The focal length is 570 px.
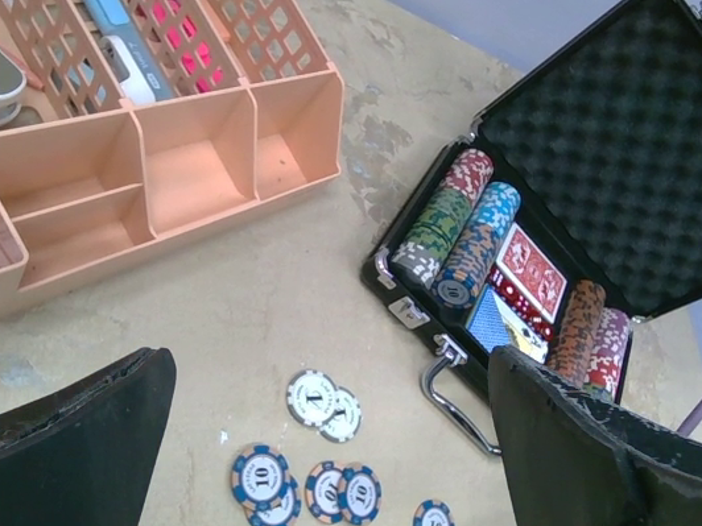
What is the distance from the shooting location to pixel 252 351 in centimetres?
39.3

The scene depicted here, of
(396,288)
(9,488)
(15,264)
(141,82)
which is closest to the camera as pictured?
(9,488)

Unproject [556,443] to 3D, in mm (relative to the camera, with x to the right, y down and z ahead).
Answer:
(36, 31, 97)

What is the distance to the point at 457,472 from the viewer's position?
0.458m

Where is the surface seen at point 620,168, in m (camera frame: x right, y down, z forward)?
(0.261, -0.092, 0.543)

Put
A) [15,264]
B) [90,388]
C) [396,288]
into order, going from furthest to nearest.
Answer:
[396,288] → [15,264] → [90,388]

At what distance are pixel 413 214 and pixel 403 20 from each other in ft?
0.910

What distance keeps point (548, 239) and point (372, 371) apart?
261 millimetres

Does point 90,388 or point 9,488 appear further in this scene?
point 90,388

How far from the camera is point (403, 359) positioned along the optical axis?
0.466m

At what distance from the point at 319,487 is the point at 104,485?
29.7cm

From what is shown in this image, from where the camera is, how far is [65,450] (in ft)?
0.307

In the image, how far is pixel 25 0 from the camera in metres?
0.336

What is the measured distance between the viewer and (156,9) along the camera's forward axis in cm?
39.7

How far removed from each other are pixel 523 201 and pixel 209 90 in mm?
339

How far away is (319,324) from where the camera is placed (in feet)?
1.418

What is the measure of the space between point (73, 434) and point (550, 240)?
1.829 ft

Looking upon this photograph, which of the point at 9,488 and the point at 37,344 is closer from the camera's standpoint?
the point at 9,488

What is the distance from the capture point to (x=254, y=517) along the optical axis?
0.350 m

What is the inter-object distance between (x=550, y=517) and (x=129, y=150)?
287mm

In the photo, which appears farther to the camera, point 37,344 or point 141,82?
point 141,82

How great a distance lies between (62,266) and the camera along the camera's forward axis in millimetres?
331

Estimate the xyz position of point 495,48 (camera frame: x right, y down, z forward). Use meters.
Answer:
(0.187, -0.277, 0.728)
